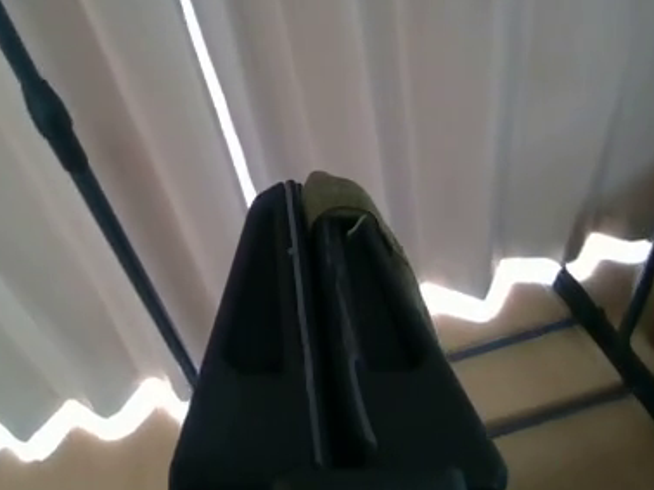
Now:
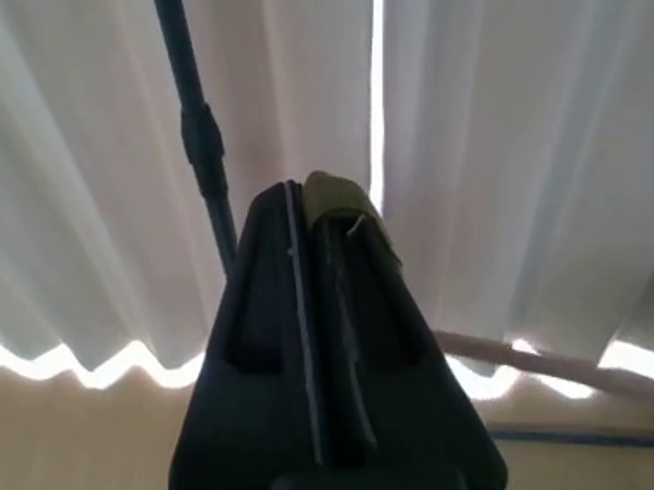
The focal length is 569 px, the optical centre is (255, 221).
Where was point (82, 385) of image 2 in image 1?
[21, 460]
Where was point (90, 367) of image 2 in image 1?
[25, 438]
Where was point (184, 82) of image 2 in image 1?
[14, 59]
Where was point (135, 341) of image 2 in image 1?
[66, 401]
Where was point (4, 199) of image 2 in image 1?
out of view
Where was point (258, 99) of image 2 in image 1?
[108, 101]
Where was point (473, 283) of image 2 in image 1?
hidden
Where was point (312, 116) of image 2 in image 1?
[161, 103]
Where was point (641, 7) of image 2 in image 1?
out of view
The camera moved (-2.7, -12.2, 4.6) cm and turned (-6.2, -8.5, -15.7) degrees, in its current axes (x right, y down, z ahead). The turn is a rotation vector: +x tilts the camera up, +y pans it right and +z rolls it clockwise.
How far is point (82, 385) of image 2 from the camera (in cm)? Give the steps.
In image 1: (21, 460)
Lens distortion: small
With the camera's turn undone = (21, 460) rotated by (6.2, 8.5, 15.7) degrees = (77, 326)
Shift in y = 326 - 385 = -59 px
Pixels from centre = 326 - 221 = 105 px
Depth = (focal length × move down - pixels from centre × move ahead) / shift = (569 × (-12.2) - 105 × 4.6) / (-59) = (-6941.8 - 483) / (-59) = -7424.8 / (-59) = 125.8 cm
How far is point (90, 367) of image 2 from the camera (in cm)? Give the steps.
In image 1: (25, 438)
Lens distortion: small
With the camera's turn undone = (25, 438) rotated by (6.2, 8.5, 15.7) degrees = (85, 309)
Shift in y = 309 - 367 = -58 px
Pixels from centre = 309 - 221 = 88 px
Depth = (focal length × move down - pixels from centre × move ahead) / shift = (569 × (-12.2) - 88 × 4.6) / (-58) = (-6941.8 - 404.8) / (-58) = -7346.6 / (-58) = 126.7 cm
